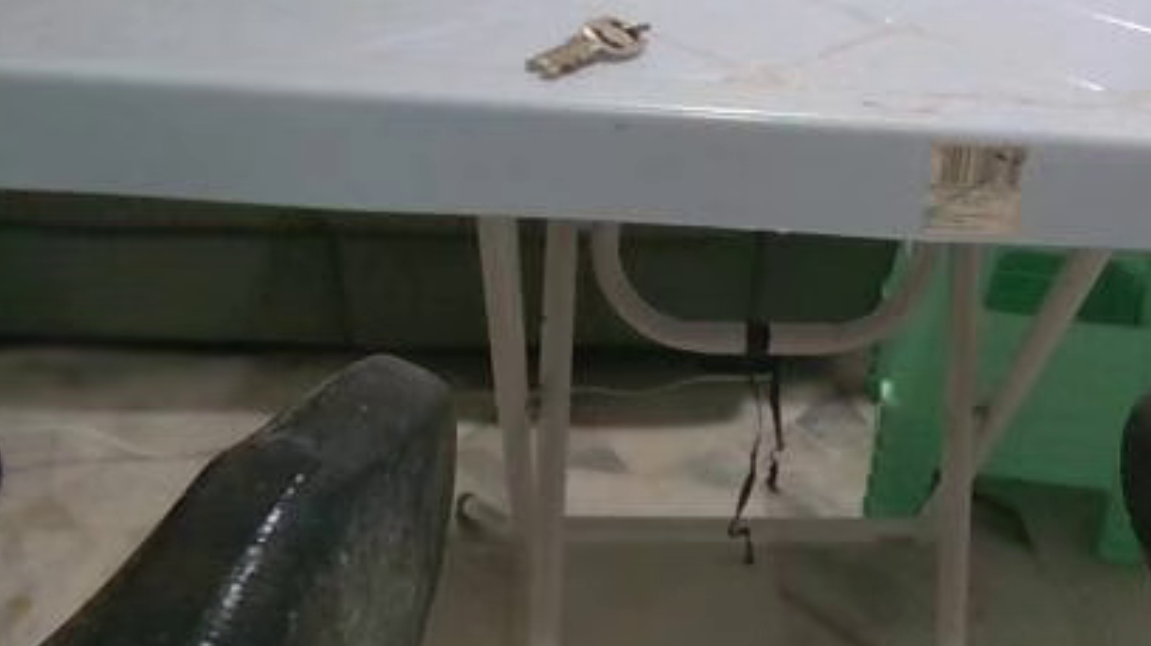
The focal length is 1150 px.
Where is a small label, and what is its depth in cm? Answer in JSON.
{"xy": [971, 204], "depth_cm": 39.3}
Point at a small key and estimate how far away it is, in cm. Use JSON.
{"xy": [602, 38], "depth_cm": 41.8}
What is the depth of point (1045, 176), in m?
0.388
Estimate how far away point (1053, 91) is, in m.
0.408
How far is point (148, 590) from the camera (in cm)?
6.3
